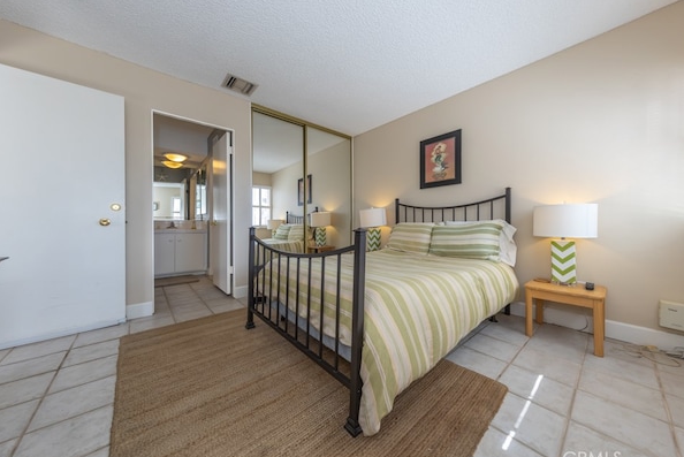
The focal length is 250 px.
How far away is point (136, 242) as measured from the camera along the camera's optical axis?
8.36 ft

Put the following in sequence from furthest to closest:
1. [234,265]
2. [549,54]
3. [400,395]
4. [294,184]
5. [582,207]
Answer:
[294,184], [234,265], [549,54], [582,207], [400,395]

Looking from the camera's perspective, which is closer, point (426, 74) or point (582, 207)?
point (582, 207)

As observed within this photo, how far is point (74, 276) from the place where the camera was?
2145mm

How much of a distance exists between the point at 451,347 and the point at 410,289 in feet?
1.66

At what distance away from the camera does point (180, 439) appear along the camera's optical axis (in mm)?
1127

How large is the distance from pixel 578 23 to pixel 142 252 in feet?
14.5

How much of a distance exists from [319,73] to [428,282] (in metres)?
2.37

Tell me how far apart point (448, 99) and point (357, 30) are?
158 centimetres

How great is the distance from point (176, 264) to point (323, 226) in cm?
262

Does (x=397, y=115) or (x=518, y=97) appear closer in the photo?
(x=518, y=97)

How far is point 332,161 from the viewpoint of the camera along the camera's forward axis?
14.0 ft

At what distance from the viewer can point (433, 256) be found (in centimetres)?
254

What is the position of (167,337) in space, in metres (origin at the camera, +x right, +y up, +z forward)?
(-1.43, -0.89, 2.08)

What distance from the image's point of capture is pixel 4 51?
200cm

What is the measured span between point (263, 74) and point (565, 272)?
3.42m

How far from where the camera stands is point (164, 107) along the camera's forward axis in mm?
2657

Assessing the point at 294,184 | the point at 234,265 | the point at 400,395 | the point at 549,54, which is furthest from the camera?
the point at 294,184

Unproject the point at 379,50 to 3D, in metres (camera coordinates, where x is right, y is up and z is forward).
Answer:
(0.35, 1.64, 2.22)

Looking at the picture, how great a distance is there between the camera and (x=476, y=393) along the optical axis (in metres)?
1.40

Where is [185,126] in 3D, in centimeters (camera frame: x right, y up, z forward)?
(-229, 152, 364)

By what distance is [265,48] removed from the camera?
2.22 m

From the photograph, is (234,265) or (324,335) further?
(234,265)
